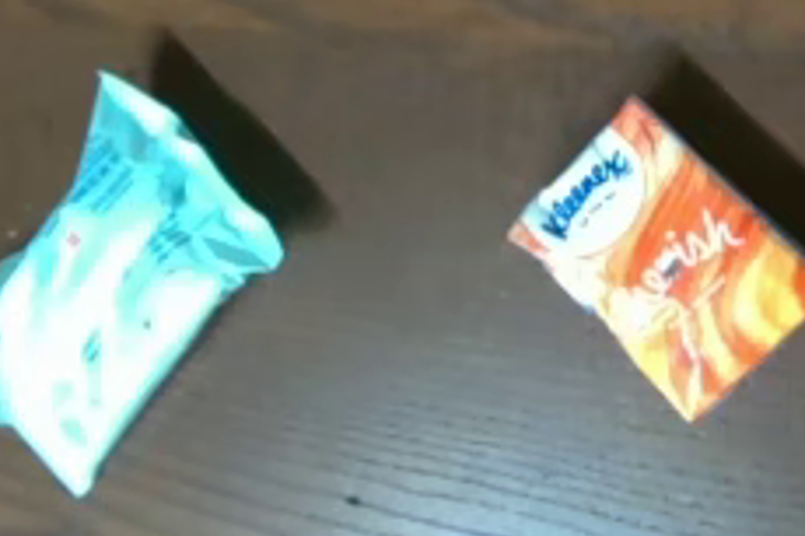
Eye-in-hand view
[request] For my lab report, what is the width of the small orange tissue pack in centimetres? Round it.
[reply] 5
[request] Please, the length of the small orange tissue pack in centimetres? Round it.
[reply] 7
